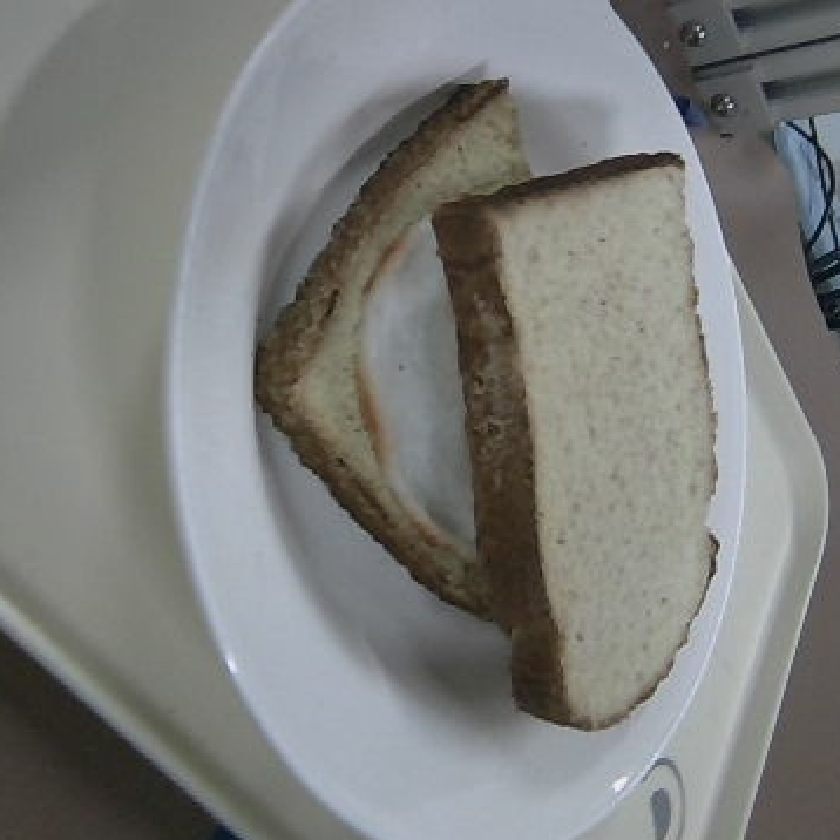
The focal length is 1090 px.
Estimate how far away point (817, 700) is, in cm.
45.3
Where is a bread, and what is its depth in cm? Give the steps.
Pixel: (571, 268)
Edge pixels: (556, 176), (628, 708)
Size in the image = sqrt((628 - 556)^2 + (708 - 176)^2) = 537 px
Real size ≈ 13.5 cm
Depth = focal length * real size / size in the image = 1090 * 13.5 / 537 = 27.4 cm
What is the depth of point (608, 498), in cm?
27.2
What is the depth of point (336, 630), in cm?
25.2
